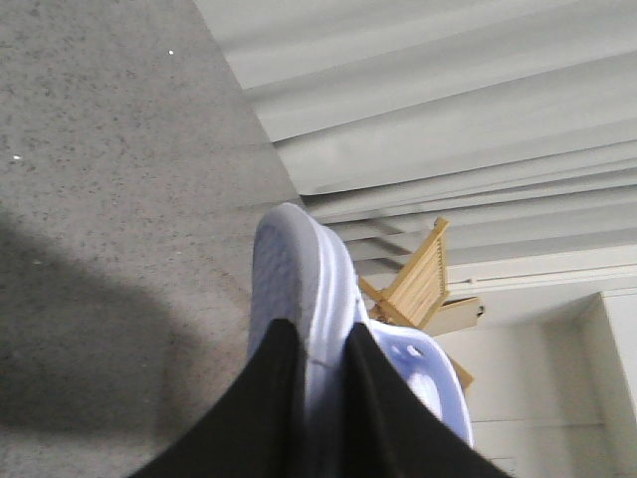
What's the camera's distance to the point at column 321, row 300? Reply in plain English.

Relative to the camera, the point at column 321, row 300 sits at a depth of 10.3cm.

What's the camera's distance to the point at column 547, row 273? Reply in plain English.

Relative to the camera, the point at column 547, row 273 sits at a depth of 133.4cm.

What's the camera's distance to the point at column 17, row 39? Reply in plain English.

Relative to the camera, the point at column 17, row 39 sits at a depth of 29.7cm.

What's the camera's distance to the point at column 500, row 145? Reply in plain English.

Relative to the camera, the point at column 500, row 145 sits at a depth of 83.3cm.

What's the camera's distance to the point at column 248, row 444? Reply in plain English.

Relative to the camera, the point at column 248, row 444 sits at a depth of 6.7cm.

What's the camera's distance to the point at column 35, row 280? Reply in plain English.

Relative to the camera, the point at column 35, row 280 sits at a depth of 28.6cm.

